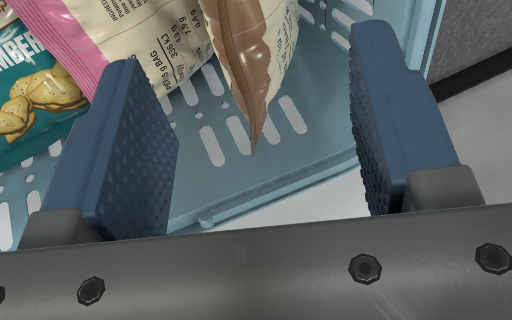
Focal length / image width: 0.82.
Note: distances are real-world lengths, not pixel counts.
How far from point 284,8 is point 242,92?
0.039 metres

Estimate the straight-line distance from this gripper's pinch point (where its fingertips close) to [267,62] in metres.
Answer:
0.046

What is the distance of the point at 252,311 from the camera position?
61 millimetres

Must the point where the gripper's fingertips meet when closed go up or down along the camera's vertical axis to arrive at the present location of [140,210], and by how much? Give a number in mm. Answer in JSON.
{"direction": "down", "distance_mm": 34}

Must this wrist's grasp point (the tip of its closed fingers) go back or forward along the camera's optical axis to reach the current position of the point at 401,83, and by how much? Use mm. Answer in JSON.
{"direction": "back", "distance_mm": 37}

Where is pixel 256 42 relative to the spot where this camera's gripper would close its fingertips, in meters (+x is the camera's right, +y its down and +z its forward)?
(0.001, -0.024, 0.034)

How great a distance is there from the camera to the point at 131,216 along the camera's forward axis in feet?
0.335

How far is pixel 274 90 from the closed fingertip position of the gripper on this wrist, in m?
0.063

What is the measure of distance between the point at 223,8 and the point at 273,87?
0.177 feet

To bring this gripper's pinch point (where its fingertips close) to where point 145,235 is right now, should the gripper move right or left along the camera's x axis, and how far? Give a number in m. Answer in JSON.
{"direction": "left", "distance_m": 0.028}

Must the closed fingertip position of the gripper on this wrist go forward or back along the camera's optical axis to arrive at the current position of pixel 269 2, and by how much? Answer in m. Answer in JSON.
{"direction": "forward", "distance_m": 0.028}

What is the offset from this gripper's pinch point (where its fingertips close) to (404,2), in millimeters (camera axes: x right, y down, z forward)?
(62, -43, 44)

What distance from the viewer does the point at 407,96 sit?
90 mm

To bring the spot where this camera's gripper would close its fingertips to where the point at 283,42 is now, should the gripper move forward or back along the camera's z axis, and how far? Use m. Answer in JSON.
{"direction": "forward", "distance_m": 0.054}

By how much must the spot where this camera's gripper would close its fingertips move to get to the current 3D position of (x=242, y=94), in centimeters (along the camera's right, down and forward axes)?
(-0.4, -0.5, 3.7)

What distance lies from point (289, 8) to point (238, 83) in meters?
0.051

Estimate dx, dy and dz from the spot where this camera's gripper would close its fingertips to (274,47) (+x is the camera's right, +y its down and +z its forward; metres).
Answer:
(0.008, -0.024, 0.042)

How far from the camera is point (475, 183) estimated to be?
7.3 cm

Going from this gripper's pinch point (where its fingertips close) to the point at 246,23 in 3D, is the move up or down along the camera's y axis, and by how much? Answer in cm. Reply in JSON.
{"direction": "up", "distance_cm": 2.9}

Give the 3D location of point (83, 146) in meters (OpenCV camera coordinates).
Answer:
(-0.040, -0.003, 0.098)
